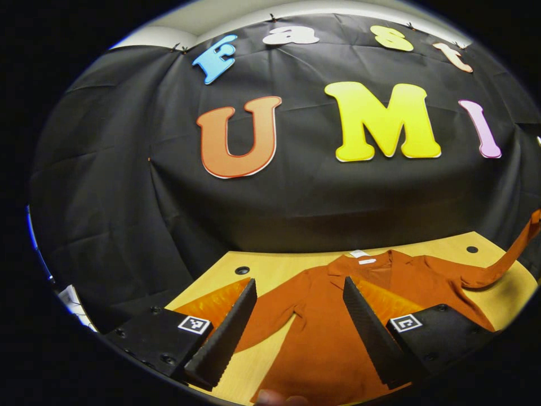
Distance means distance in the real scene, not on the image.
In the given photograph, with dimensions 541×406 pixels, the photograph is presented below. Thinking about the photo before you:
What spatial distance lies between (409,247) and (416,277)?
0.201 meters

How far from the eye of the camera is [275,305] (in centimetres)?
38.0

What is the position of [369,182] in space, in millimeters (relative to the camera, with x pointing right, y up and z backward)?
(286, 69, -466)

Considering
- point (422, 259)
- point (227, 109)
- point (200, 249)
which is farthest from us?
point (200, 249)

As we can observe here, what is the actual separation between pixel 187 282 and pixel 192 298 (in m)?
0.337

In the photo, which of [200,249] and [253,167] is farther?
[200,249]

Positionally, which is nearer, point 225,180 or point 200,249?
point 225,180

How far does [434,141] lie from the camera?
1.187 ft

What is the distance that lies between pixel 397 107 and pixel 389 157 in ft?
0.657

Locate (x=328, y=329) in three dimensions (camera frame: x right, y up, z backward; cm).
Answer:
(10.4, -29.3, -26.6)

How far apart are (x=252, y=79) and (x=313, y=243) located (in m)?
0.720

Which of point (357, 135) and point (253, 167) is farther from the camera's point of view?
point (253, 167)

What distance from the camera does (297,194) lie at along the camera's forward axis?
542 mm

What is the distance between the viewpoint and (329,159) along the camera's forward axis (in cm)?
48.9

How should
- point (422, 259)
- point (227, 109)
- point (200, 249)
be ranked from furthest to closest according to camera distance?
1. point (200, 249)
2. point (227, 109)
3. point (422, 259)

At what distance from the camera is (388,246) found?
1.767 feet

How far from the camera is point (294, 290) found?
436mm

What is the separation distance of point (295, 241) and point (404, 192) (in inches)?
16.56

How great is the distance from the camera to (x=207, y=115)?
577 millimetres

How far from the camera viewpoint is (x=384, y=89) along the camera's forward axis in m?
0.383

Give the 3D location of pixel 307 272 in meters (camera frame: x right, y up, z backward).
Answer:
(0.110, -0.245, -0.511)

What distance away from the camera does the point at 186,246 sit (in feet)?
2.468

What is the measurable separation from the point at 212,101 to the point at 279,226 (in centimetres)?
59.5
